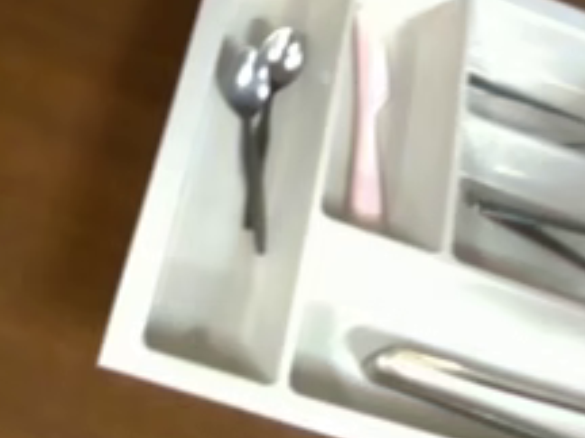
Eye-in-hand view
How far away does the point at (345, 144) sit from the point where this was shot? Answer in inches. 22.7 in
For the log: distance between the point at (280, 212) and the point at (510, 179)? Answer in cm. 17.2 cm
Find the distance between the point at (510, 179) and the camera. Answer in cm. 60.3 cm
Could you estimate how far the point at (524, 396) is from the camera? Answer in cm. 55.2 cm
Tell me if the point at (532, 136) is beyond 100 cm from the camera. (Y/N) N
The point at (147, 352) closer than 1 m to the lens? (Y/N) Y
